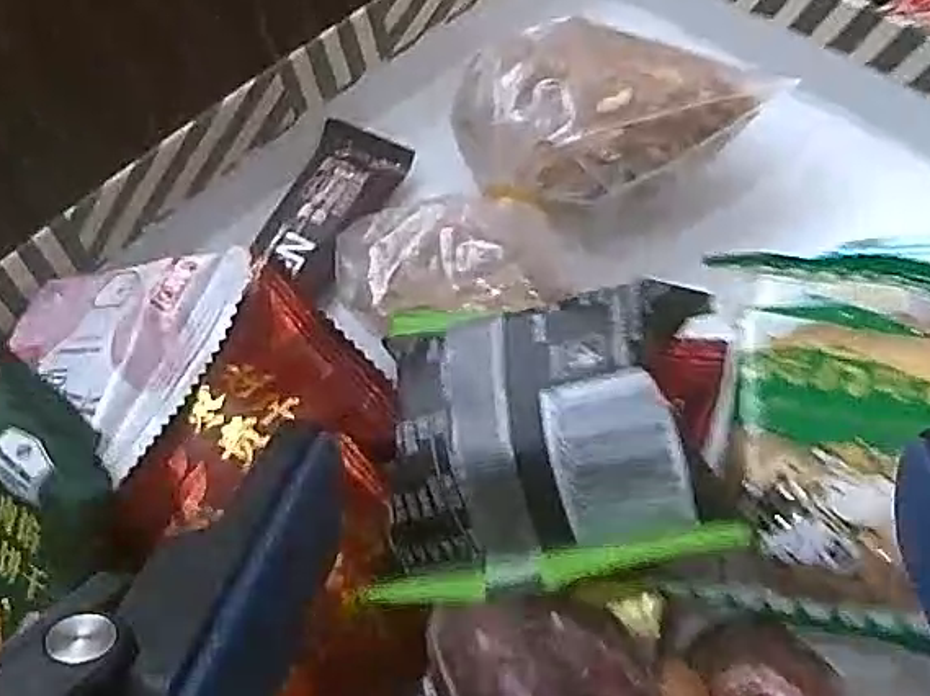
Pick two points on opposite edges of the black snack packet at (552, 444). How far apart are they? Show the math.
Physical size ~ 3.8 cm
Endpoints: (535, 310), (566, 546)
Size in pixels = sqrt((566 - 535)**2 + (546 - 310)**2) = 238 px
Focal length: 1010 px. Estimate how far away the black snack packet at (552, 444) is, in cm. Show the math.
Depth = focal length * physical size / size in pixels = 1010 * 3.8 / 238 = 16.1 cm
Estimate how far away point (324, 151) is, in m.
0.256
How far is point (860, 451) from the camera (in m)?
0.151
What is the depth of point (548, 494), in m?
0.148
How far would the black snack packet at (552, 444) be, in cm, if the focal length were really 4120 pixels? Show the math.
Depth = focal length * physical size / size in pixels = 4120 * 3.8 / 238 = 65.8 cm
